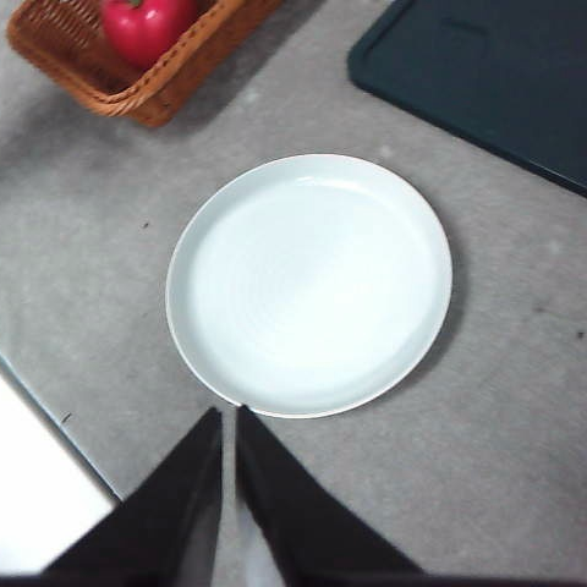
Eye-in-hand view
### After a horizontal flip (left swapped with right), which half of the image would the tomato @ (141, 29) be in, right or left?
right

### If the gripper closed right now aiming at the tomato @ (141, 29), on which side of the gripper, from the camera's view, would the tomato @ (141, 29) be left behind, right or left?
left

